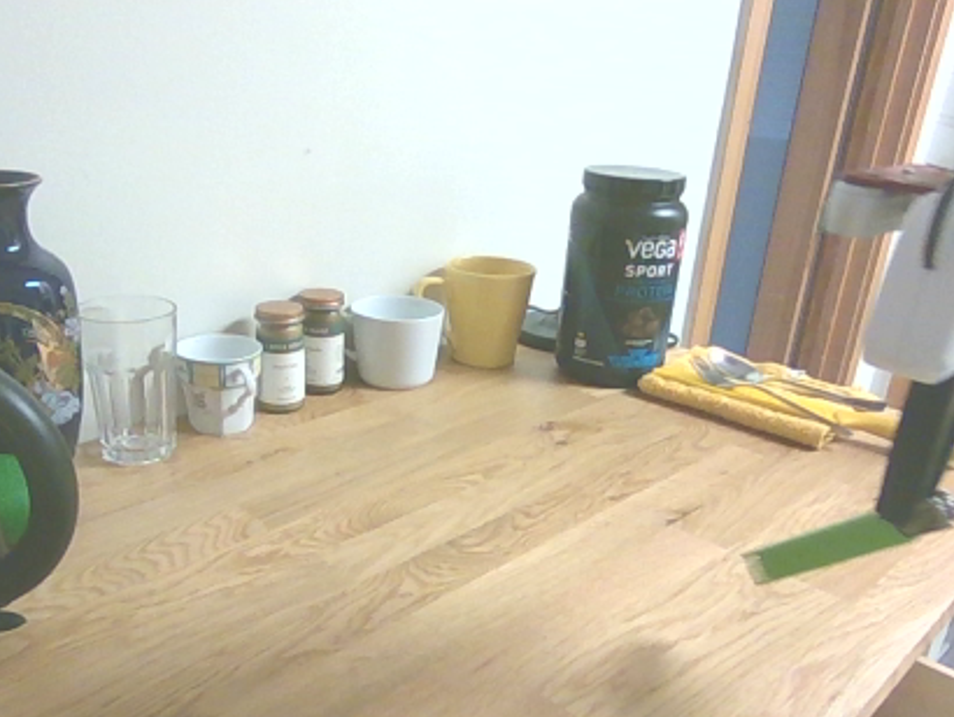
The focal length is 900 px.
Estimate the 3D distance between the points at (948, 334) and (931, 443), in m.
0.11
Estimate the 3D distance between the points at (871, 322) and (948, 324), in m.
0.03
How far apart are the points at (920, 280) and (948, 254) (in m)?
0.01
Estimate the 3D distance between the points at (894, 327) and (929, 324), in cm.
1.3
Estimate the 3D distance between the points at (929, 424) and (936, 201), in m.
0.14
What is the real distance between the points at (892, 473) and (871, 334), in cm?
12.7
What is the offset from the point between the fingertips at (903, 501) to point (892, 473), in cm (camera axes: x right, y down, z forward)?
-1.3, -1.6, -1.2
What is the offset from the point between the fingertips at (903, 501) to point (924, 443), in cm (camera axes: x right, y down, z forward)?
-0.7, -3.2, -3.2
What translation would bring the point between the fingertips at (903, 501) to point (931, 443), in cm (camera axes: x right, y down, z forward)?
-0.5, -3.2, -3.5
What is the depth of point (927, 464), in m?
0.47
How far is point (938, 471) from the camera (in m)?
0.48
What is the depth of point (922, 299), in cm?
37.6
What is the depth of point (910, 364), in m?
0.39
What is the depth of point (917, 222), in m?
0.38
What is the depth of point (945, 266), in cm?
36.8
